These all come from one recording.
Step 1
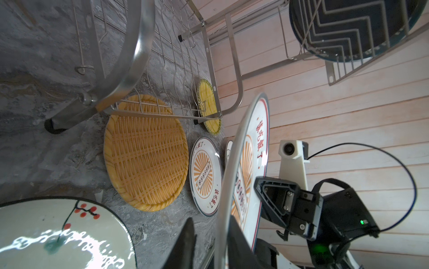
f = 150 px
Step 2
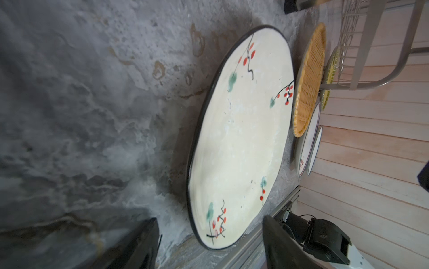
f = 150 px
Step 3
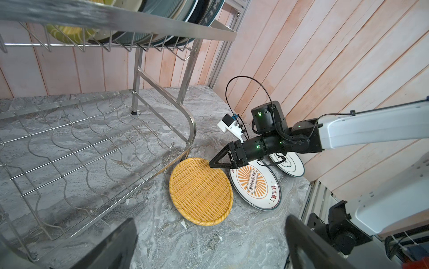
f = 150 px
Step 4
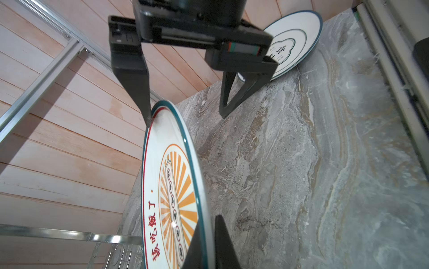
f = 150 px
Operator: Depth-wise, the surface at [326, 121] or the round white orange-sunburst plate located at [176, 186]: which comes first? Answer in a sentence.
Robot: From the camera's viewpoint, the closer of the surface at [326, 121] and the round white orange-sunburst plate located at [176, 186] is the round white orange-sunburst plate located at [176, 186].
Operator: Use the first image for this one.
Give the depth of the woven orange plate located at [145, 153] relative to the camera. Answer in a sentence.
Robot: From where the picture was taken, the woven orange plate located at [145, 153] is about 24.6 cm away.
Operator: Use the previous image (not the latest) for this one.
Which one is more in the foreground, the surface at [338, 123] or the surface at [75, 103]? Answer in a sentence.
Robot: For the surface at [338, 123] versus the surface at [75, 103], closer to the camera is the surface at [338, 123].
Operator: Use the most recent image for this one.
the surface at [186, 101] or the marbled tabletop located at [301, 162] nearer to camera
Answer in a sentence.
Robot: Of the surface at [186, 101] and the marbled tabletop located at [301, 162], the lower depth value goes to the marbled tabletop located at [301, 162].
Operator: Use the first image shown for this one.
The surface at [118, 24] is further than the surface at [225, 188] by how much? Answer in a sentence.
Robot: Relative to the surface at [225, 188], the surface at [118, 24] is further back by 16.5 cm.
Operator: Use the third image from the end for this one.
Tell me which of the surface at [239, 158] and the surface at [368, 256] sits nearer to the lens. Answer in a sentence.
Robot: Looking at the surface at [239, 158] and the surface at [368, 256], what sits nearer the lens is the surface at [239, 158].
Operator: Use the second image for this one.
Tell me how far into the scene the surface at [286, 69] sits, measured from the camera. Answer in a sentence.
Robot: The distance between the lens and the surface at [286, 69] is 17.5 cm.
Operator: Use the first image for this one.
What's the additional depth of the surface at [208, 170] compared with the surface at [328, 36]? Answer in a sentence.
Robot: Subtracting the depth of the surface at [328, 36] from that of the surface at [208, 170] gives 22.5 cm.
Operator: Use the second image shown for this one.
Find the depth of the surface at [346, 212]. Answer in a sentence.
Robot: The surface at [346, 212] is at a depth of 62.4 cm.
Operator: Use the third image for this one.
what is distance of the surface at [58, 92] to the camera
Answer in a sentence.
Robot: The picture puts the surface at [58, 92] at a depth of 45.2 cm.
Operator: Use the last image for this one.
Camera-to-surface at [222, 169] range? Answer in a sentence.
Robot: Seen from the camera, the surface at [222, 169] lies at a depth of 32.9 cm.
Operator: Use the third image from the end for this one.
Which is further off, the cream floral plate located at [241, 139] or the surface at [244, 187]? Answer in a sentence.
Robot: Comparing how far the cream floral plate located at [241, 139] and the surface at [244, 187] are from the camera, the farther is the surface at [244, 187].
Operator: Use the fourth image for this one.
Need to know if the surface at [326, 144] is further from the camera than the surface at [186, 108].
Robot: no
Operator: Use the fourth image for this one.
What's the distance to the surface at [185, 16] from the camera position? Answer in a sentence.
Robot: From where the picture was taken, the surface at [185, 16] is about 9.6 cm away.
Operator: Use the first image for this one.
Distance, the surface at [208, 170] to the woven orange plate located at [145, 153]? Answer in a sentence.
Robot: As the crow flies, the surface at [208, 170] to the woven orange plate located at [145, 153] is 23.5 cm.
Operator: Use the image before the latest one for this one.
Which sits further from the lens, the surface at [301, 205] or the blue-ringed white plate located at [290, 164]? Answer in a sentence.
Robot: Ranking the blue-ringed white plate located at [290, 164] and the surface at [301, 205] by depth, the farther comes out as the blue-ringed white plate located at [290, 164].
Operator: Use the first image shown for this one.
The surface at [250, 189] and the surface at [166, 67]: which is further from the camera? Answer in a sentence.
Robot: Comparing the surface at [250, 189] with the surface at [166, 67], the object at greater depth is the surface at [166, 67].
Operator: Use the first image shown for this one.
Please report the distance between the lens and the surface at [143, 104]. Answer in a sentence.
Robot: In camera coordinates, the surface at [143, 104] has a depth of 24.5 cm.
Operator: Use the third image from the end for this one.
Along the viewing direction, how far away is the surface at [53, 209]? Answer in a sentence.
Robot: The camera is separated from the surface at [53, 209] by 6.1 cm.
